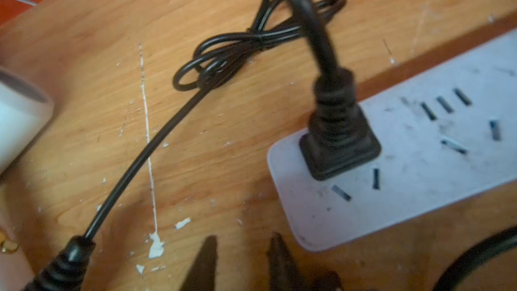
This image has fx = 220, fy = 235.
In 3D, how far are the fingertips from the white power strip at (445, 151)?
The white power strip at (445, 151) sits 85 millimetres from the gripper's fingertips.
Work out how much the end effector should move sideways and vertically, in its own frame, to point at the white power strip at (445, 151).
To center the white power strip at (445, 151) on the tool axis, the gripper moves 74 millimetres right and 43 millimetres up.
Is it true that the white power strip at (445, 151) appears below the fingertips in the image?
No.
